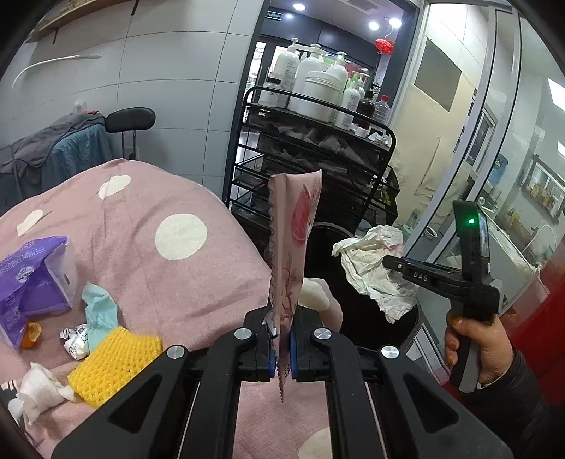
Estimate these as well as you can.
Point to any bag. (x=371, y=265)
